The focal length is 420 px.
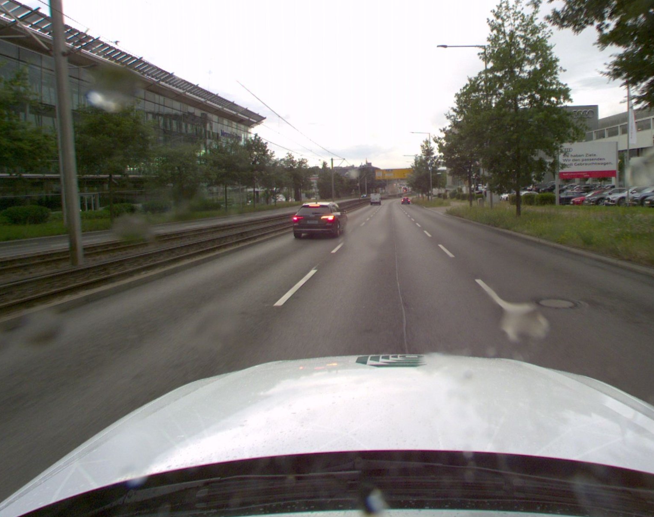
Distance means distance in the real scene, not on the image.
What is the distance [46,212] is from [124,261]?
105 ft

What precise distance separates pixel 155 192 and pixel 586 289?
45097 millimetres

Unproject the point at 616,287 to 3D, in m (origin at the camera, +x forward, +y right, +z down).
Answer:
(6.44, 4.82, 0.50)

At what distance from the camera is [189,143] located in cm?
4783

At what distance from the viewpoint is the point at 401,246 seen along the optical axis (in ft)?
43.3

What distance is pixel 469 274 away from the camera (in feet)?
26.2

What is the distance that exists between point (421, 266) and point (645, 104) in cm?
588

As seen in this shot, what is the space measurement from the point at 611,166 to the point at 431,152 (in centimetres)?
3312

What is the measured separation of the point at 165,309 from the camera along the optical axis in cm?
653

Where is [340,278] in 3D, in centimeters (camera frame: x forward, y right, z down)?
(831, 32, 36)

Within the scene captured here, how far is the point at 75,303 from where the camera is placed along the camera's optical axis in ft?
22.4

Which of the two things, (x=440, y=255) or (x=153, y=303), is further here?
(x=440, y=255)

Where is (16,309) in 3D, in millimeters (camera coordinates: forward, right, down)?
(7274, -4626, 685)

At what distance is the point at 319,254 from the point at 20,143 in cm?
2005

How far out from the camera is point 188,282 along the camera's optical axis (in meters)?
8.36

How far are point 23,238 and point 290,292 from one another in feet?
87.2

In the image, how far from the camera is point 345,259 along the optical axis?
10.7 meters

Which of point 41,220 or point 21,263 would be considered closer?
point 21,263

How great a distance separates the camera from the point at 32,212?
37.1 metres

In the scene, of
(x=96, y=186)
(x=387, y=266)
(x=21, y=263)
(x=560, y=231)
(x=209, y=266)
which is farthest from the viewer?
(x=96, y=186)

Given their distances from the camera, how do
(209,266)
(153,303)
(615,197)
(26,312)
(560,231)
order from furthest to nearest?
(615,197) → (560,231) → (209,266) → (153,303) → (26,312)

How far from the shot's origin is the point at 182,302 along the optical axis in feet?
22.3

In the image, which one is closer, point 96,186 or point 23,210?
point 23,210
